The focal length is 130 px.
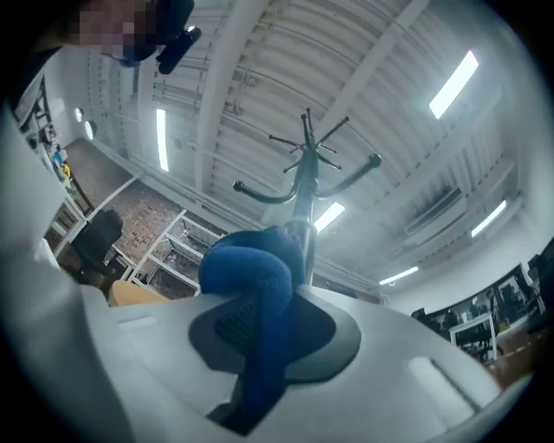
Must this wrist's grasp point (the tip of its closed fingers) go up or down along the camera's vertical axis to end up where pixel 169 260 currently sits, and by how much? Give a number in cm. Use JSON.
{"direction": "down", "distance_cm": 56.2}

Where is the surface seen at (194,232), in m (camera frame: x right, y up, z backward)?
(-1.640, -0.255, -2.288)

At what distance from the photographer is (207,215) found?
2867 millimetres

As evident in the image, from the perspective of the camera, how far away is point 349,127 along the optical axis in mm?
1475

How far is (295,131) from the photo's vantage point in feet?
5.609

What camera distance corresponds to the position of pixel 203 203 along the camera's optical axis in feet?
8.874

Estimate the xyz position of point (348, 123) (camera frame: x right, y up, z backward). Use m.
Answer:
(0.955, 1.319, -1.439)

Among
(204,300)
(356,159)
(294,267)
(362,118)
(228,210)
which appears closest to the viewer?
(204,300)

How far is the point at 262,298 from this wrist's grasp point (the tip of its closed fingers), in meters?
0.029

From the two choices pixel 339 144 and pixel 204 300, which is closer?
pixel 204 300

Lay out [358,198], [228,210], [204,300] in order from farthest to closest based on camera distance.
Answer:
[228,210] > [358,198] > [204,300]

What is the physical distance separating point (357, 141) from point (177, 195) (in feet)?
12.621

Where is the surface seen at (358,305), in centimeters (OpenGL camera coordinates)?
(4.9, -5.4, -6.5)

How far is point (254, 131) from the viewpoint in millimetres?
1840

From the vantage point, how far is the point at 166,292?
1656 mm

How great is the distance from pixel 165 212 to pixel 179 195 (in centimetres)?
56.4

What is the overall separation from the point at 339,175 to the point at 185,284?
128.44 inches

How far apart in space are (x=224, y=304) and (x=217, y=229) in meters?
3.107

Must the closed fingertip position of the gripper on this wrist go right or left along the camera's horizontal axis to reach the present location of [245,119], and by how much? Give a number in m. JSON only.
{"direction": "left", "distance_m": 0.511}

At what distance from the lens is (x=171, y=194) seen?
2.666 meters

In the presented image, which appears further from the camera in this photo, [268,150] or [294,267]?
[268,150]

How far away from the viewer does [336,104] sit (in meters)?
1.185

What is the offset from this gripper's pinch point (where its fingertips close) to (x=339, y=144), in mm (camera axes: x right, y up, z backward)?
(902, 1159, -1566)

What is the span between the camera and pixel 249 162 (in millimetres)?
2244

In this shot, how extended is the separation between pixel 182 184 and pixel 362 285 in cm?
590.3

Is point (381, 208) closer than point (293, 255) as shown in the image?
No

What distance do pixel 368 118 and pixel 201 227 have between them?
3052 millimetres
